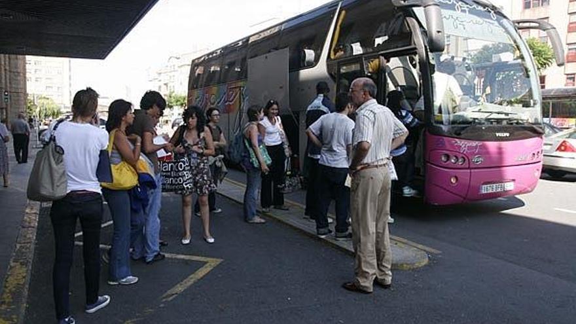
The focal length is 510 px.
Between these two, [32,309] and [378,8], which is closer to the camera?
[32,309]

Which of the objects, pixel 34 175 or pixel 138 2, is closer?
pixel 34 175

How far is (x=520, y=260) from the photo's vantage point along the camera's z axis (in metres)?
5.67

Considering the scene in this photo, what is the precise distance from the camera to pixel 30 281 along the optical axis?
4.89m

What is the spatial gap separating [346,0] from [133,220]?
6280 mm

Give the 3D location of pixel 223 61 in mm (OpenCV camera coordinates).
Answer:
(-1945, -3022, 15406)

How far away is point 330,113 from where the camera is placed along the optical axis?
641 cm

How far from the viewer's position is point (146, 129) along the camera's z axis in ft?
16.4

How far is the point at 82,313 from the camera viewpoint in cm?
414

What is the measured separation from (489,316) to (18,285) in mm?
4083

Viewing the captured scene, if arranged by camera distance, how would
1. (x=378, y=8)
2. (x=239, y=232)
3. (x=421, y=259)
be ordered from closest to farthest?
(x=421, y=259)
(x=239, y=232)
(x=378, y=8)

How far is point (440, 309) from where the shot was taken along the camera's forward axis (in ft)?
13.9

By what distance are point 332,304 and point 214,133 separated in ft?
13.9

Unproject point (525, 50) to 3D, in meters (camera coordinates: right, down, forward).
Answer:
(3.80, -1.79, 8.17)

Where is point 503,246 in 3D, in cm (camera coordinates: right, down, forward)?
(265, 104, 627)

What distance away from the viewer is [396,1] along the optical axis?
699 centimetres

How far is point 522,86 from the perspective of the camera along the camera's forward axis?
795cm

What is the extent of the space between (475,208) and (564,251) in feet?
8.70

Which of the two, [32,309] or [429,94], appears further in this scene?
[429,94]

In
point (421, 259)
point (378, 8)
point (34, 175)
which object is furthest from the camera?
point (378, 8)

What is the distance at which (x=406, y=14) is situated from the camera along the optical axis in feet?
24.1

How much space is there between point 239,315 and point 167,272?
1401 millimetres

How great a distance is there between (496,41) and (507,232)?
2980mm
